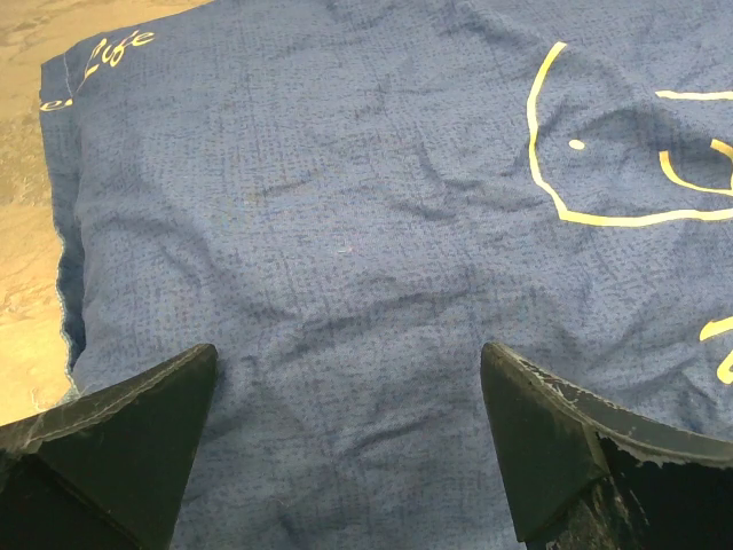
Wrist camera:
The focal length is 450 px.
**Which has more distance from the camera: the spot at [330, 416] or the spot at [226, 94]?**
The spot at [226, 94].

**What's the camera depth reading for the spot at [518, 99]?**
209 millimetres.

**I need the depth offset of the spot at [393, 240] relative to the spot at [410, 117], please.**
-33 millimetres.

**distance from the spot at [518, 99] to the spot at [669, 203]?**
81 millimetres.

